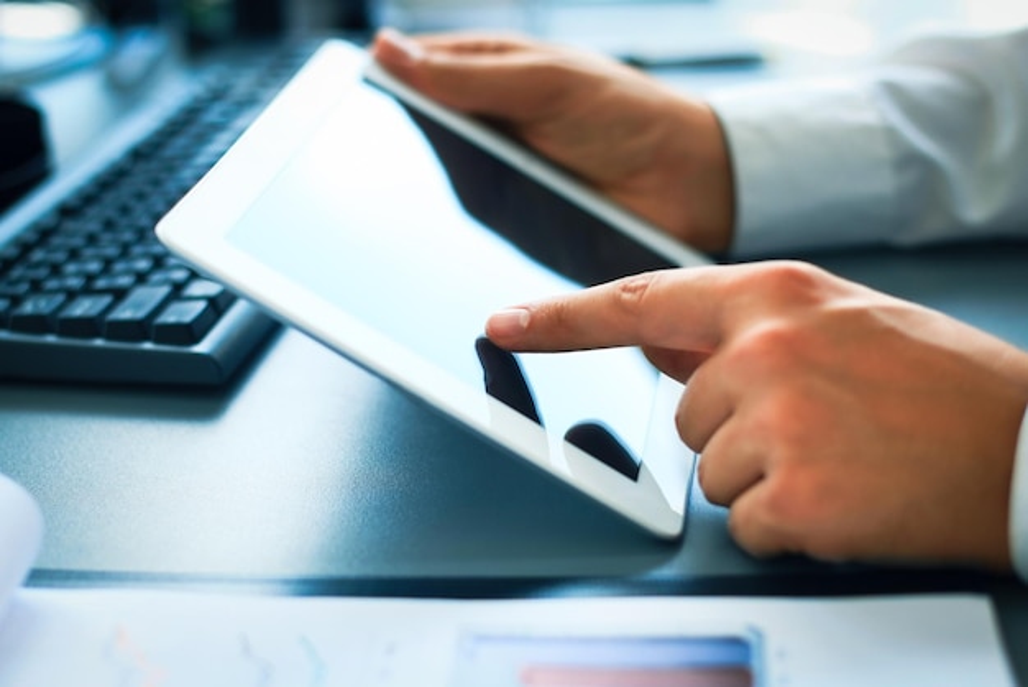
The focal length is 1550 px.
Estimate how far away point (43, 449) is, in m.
0.587
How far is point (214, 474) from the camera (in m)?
0.566
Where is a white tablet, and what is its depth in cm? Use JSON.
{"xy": [434, 273], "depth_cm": 58.6}
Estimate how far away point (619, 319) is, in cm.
55.4
